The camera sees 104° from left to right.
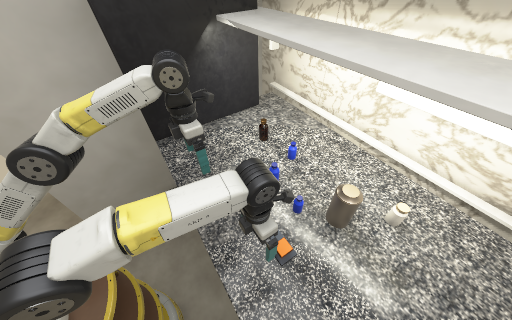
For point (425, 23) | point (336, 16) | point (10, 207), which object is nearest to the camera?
point (10, 207)

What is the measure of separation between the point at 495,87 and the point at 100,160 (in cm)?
200.5

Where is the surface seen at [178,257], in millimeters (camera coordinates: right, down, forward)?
(-616, 775, 1595)

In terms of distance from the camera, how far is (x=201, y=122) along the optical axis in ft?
4.260

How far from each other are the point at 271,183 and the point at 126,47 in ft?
3.092

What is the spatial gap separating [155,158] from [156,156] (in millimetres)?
22

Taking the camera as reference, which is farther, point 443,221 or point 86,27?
point 86,27

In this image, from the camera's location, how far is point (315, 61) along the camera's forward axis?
4.254 feet

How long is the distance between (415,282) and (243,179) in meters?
0.710

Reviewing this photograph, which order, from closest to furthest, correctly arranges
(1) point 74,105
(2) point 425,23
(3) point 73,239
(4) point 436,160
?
(3) point 73,239 < (1) point 74,105 < (2) point 425,23 < (4) point 436,160

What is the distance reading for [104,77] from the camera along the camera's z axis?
4.098 ft

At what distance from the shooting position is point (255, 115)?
4.546 ft

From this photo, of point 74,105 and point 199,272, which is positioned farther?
point 199,272

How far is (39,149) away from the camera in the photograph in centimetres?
41.4

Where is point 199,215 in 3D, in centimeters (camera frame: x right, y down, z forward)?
(-9.2, 9.0, 32.7)

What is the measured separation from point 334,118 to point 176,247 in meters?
1.568

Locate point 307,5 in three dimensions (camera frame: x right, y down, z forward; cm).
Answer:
(30.3, -91.0, 118.3)

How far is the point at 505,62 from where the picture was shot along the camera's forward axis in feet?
1.547

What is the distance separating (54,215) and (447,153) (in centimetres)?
298.3

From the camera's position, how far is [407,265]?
2.267 feet

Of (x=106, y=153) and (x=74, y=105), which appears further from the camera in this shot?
(x=106, y=153)

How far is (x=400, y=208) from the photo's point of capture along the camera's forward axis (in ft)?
2.413

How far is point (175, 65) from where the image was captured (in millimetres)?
400
